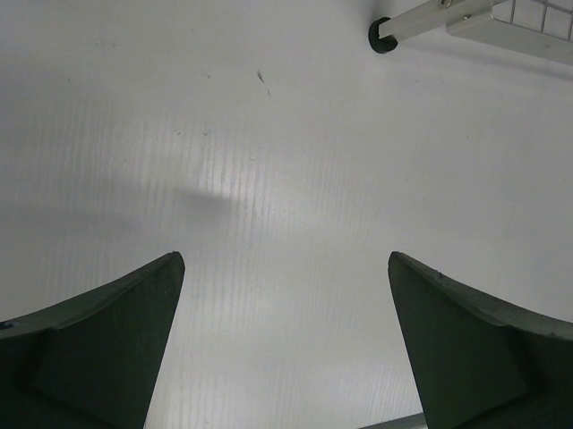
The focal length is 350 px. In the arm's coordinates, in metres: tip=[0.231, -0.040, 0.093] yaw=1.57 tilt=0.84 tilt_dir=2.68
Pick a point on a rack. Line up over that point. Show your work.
Rack: pixel (525, 30)
Spot straight below the gripper: (227, 228)
Gap right in the image ≈ 0.173 m
Gap up in the image ≈ 0.122 m
Image right, in the arm's axes = (cos(yaw), sin(yaw)) = (cos(1.57), sin(1.57)) = (0.001, 1.000)
Image up, in the arm's axes = (-sin(yaw), cos(yaw)) = (-1.000, 0.001)
Move = gap right * image right + gap up * image up = 0.173 * (0.001, 1.000) + 0.122 * (-1.000, 0.001) = (-0.122, 0.173) m
New position = tip + move = (0.231, -0.040) + (-0.122, 0.173) = (0.109, 0.133) m
Distance to move = sqrt((-0.122)^2 + 0.173^2) = 0.212 m
Lined up to begin with (within 0.02 m)? 0.212 >= 0.02, so no
